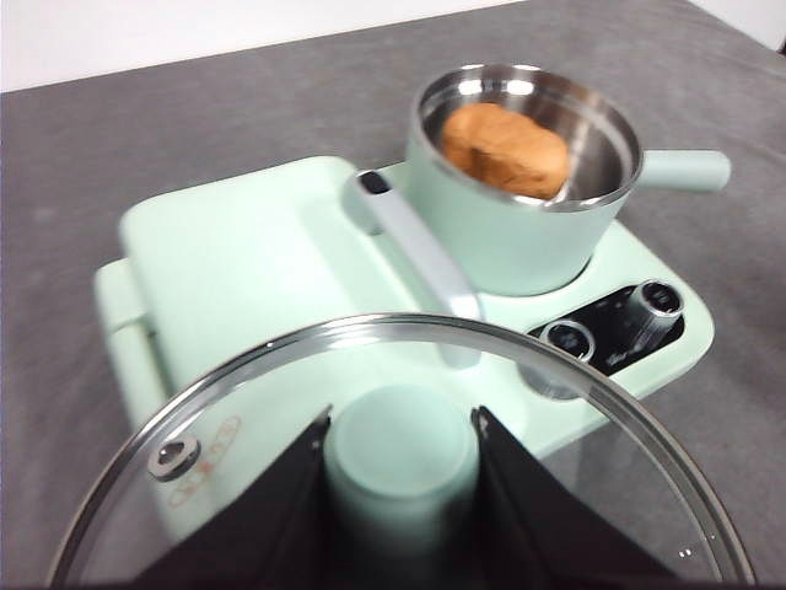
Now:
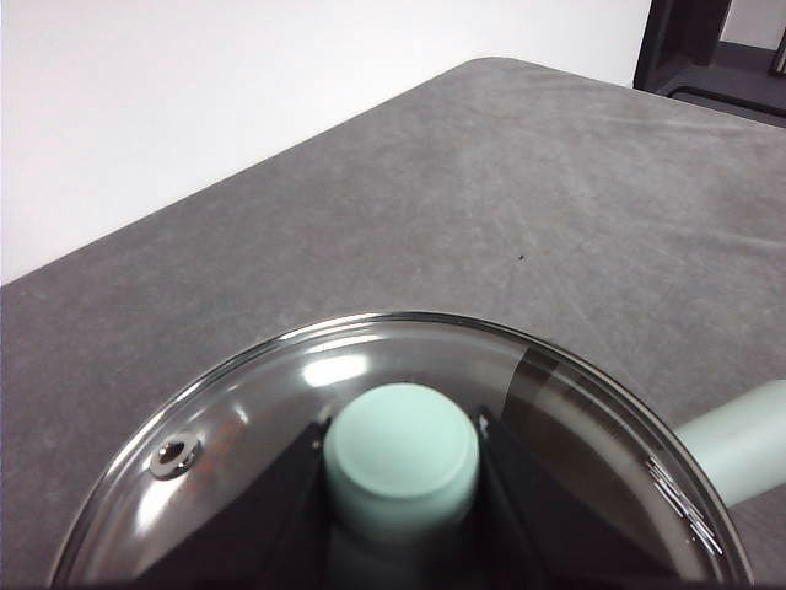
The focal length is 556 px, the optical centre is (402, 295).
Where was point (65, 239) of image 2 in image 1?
[328, 23]
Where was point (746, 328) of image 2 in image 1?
[739, 194]
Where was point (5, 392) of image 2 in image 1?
[295, 95]
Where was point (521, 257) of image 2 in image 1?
hidden
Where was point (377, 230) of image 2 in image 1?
hidden
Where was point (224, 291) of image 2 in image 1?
[420, 82]
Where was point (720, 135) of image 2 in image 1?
out of view
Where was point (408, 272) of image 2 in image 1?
hidden
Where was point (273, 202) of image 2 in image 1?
[458, 39]
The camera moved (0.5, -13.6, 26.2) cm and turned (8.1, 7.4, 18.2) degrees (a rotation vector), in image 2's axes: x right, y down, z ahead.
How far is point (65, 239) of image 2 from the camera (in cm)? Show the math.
Same point in image 1: (328, 23)
Lens distortion: small
With the camera's turn undone = (328, 23) rotated by (-8.1, -7.4, -18.2) degrees = (192, 152)
Shift in x = 192 - 65 = 127 px
Pixels from centre = 192 - 402 = -210 px
Depth = (focal length * move right - pixels from centre * move ahead) / shift = (556 * 0.5 - (-210) * 26.2) / 127 = (278 - (-5502)) / 127 = 5780 / 127 = 45.5 cm
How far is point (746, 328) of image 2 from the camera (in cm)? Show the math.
Same point in image 1: (739, 194)
Lens distortion: small
With the camera's turn undone = (739, 194) rotated by (-8.1, -7.4, -18.2) degrees = (610, 196)
Shift in x = 610 - 746 = -136 px
Pixels from centre = 610 - 402 = 208 px
Depth = (focal length * move right - pixels from centre * move ahead) / shift = (556 * 0.5 - 208 * 26.2) / (-136) = (278 - 5449.6) / (-136) = -5171.6 / (-136) = 38.0 cm
